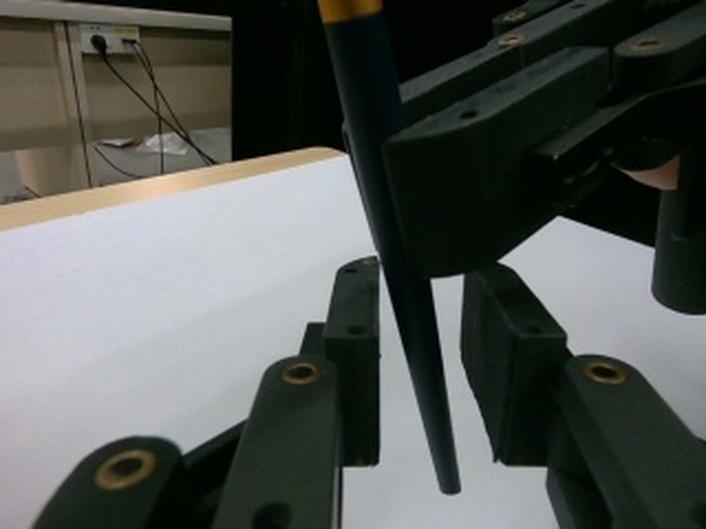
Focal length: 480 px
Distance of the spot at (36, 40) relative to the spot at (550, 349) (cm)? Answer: They're about 163.0 centimetres apart.
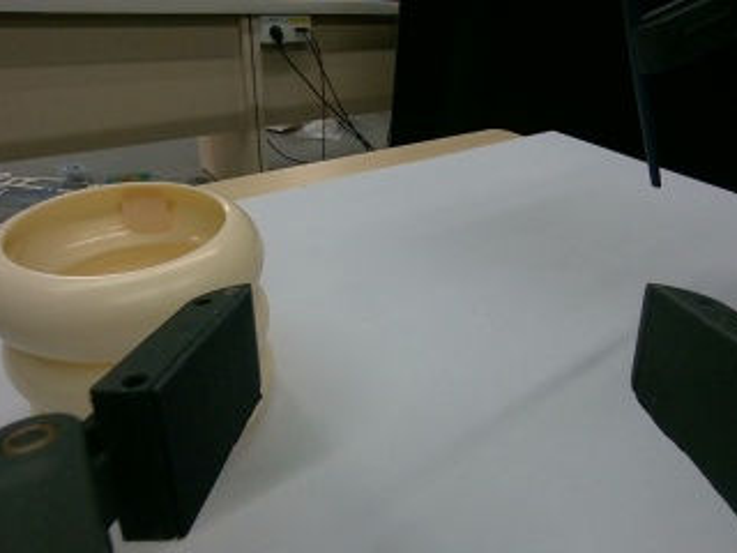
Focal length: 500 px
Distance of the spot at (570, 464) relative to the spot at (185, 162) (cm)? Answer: They're about 224.6 centimetres apart.
